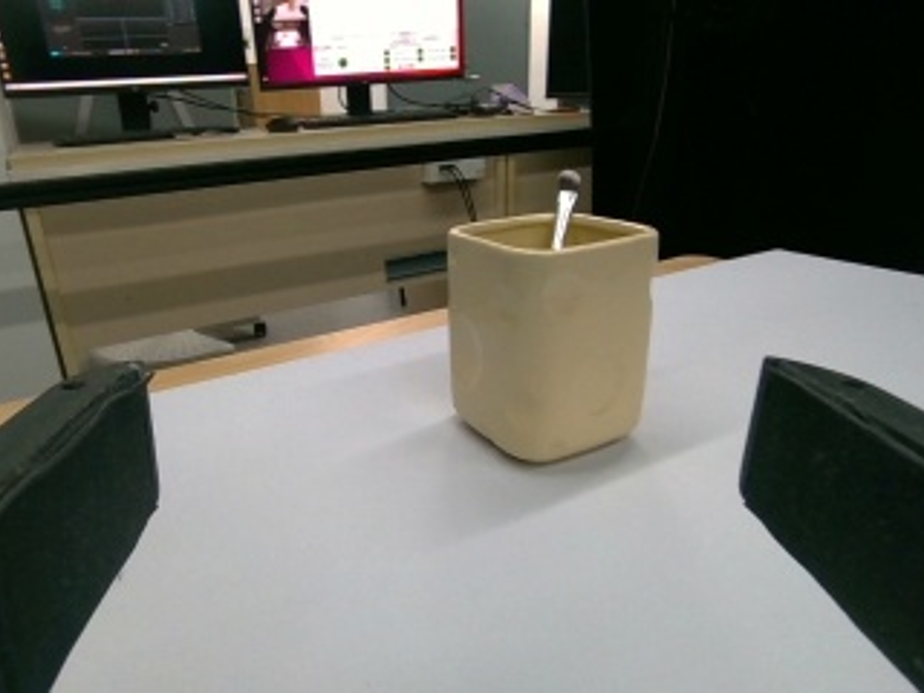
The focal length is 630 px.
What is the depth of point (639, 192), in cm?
149.2
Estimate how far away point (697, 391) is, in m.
0.377
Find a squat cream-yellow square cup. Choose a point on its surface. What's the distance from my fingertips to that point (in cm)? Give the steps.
Where the fingertips would meet: at (432, 388), depth ≈ 11.4 cm
Squat cream-yellow square cup: at (550, 307), depth ≈ 27.5 cm
Forward = object depth - fingertip depth = 27.5 - 11.4 = 16.1 cm
Right of the fingertips ≈ 6.5 cm
Down from the fingertips ≈ -2.5 cm
Straight-line distance = √(forward² + right² + down²) = √(16.1² + 6.5² + (-2.5)²) = 17.5 cm
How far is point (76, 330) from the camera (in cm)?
137.9
